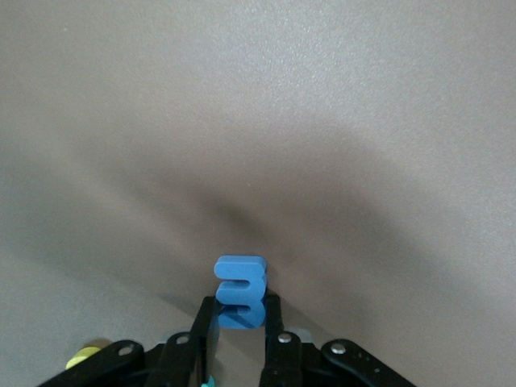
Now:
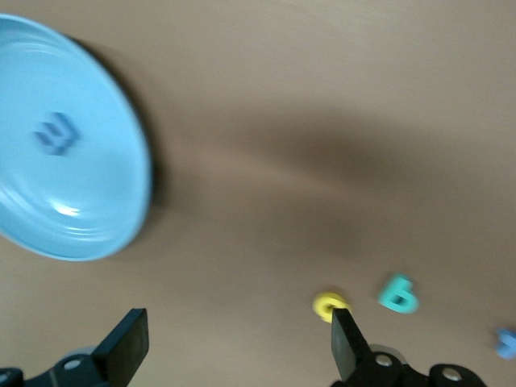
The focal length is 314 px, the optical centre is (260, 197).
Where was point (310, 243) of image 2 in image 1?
[81, 264]
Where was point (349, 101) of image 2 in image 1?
[182, 63]
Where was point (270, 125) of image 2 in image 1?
[58, 57]
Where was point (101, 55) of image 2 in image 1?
out of view
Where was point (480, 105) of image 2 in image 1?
[356, 137]
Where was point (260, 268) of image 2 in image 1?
[0, 281]
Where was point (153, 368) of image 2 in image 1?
out of view
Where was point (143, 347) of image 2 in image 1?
on the gripper
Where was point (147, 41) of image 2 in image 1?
out of view
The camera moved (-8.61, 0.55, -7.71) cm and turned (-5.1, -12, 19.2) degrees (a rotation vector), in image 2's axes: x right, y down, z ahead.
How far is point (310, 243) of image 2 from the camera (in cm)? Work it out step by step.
In image 1: (81, 264)
Lens distortion: small
Without the rotation = (81, 264) rotated by (5.1, 12, -19.2) degrees = (185, 271)
Shift in x = 185 - 310 = -125 px
Pixels from centre = 185 - 260 = -75 px
Depth = (focal length * move right - pixels from centre * move ahead) / shift = (314 * (-8.61) - (-75) * (-7.71)) / (-125) = (-2703.54 - 578.25) / (-125) = -3281.79 / (-125) = 26.3 cm
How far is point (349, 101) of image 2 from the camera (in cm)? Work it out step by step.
In image 1: (182, 63)
Lens distortion: small
Without the rotation = (182, 63) rotated by (5.1, 12, -19.2) degrees = (203, 59)
Shift in x = 203 - 349 = -146 px
Pixels from centre = 203 - 260 = -57 px
Depth = (focal length * move right - pixels from centre * move ahead) / shift = (314 * (-8.61) - (-57) * (-7.71)) / (-146) = (-2703.54 - 439.47) / (-146) = -3143.01 / (-146) = 21.5 cm
